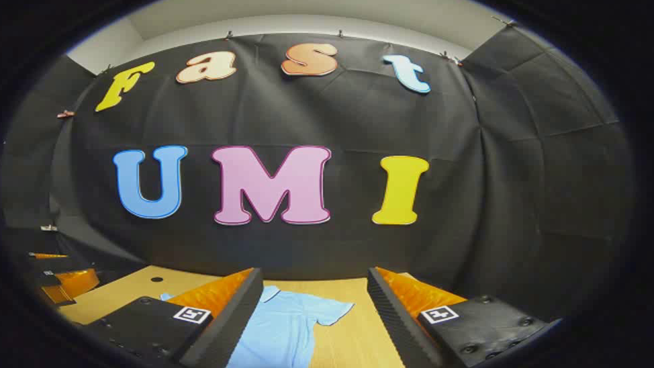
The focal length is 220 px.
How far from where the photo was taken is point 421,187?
0.732 m

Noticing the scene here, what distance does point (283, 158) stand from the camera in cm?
65.3

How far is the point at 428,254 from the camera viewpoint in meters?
0.775

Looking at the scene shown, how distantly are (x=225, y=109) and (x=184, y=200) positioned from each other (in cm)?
37.2

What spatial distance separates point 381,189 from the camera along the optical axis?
0.709m

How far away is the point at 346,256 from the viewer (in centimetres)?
71.9

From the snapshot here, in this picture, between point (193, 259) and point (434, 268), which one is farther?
point (434, 268)

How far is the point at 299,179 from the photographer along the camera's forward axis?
664mm

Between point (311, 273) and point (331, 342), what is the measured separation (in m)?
0.340

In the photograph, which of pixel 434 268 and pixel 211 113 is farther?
pixel 434 268

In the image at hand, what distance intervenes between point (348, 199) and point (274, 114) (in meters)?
0.393

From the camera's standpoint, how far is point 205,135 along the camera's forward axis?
61.4cm

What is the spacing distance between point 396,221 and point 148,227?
3.057 feet

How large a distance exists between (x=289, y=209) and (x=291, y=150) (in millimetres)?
209

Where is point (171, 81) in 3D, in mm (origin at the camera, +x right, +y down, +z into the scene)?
(-570, -440, 553)

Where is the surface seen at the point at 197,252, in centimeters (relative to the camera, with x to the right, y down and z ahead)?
(-46.3, 27.8, 63.1)

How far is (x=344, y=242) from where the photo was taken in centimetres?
71.0

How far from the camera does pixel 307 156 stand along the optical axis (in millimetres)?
662

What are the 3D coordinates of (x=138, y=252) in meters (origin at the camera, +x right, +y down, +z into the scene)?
(-0.777, 0.325, 0.586)

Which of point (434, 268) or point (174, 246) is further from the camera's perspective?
point (434, 268)

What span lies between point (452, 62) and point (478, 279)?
1127mm
